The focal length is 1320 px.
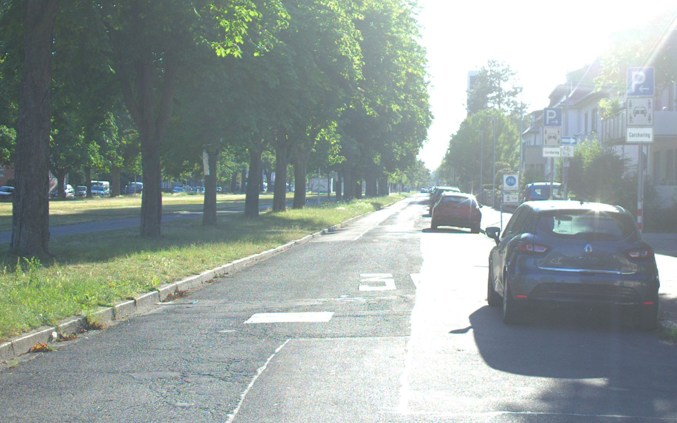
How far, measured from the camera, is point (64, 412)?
9849 millimetres

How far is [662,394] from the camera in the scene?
10870 millimetres

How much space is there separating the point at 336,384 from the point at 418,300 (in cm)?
888

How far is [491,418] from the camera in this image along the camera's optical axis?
31.0 feet

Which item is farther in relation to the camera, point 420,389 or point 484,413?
point 420,389

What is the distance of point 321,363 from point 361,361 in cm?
42

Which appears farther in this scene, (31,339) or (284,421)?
(31,339)

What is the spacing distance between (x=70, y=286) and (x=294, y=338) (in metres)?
6.14

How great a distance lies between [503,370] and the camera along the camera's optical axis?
474 inches

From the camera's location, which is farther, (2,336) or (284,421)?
(2,336)

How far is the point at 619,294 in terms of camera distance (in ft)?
47.4

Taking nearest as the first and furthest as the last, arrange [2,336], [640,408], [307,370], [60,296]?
[640,408], [307,370], [2,336], [60,296]

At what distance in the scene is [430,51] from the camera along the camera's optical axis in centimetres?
5824

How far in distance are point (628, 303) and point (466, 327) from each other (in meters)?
2.13

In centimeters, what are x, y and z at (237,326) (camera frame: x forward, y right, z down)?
(1623, -124, 141)

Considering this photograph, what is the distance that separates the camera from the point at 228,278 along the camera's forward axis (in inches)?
960

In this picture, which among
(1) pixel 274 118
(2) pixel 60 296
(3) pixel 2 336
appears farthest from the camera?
(1) pixel 274 118

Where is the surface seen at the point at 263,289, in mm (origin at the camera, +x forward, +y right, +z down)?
(22854, -1307, 1350)

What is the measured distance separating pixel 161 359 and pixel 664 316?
7.33 metres

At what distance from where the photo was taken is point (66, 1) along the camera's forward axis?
2451 cm

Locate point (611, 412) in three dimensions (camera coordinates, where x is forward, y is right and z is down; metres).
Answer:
(9.80, 2.02, 1.48)

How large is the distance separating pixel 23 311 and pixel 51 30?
885 centimetres

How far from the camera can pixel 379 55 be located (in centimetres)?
5311
